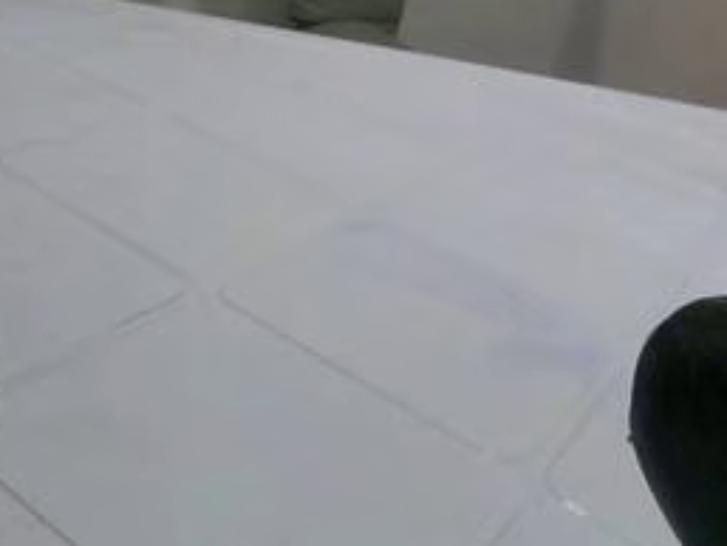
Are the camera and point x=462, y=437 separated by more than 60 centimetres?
nope

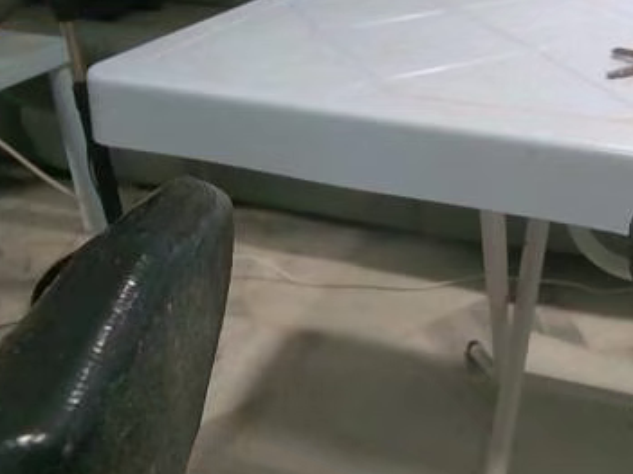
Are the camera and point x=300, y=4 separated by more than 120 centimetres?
nope

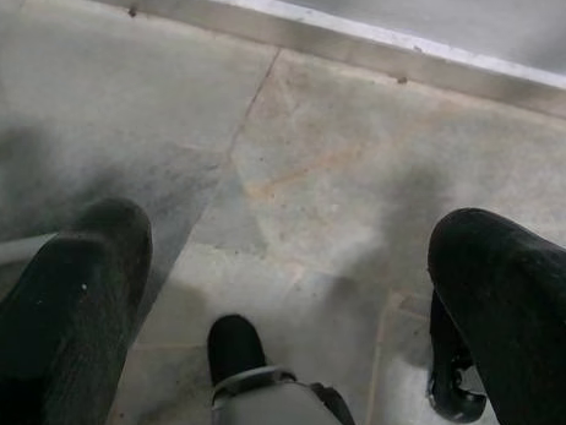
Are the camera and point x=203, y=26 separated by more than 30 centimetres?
yep

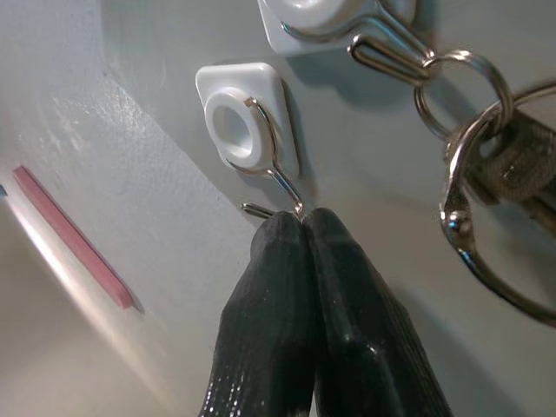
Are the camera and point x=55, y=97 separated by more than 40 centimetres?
nope

